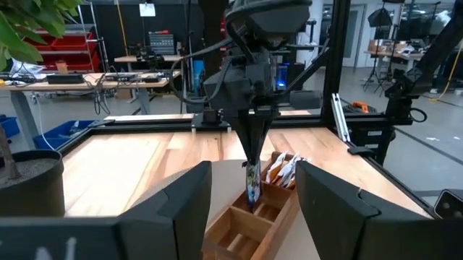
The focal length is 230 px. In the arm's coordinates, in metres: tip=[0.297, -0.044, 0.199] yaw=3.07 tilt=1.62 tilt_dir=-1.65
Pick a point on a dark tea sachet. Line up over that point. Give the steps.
Dark tea sachet: pixel (252, 189)
Where the gripper would land: below the picture
Error right in the picture ≈ 0.016 m
Error up in the picture ≈ 0.191 m
Picture right, in the arm's axes = (cos(yaw), sin(yaw)) = (cos(3.07), sin(3.07)) = (-0.997, 0.072)
Picture up, in the arm's axes = (-sin(yaw), cos(yaw)) = (-0.072, -0.997)
Move = error right × picture right + error up × picture up = 0.016 × (-0.997, 0.072) + 0.191 × (-0.072, -0.997) = (-0.030, -0.189) m
Target = tip + move = (0.297, -0.044) + (-0.030, -0.189) = (0.267, -0.233) m
Distance to move = √((-0.030)² + (-0.189)²) = 0.191 m
Lined up already (within 0.02 m)? 0.191 ≥ 0.02, so no
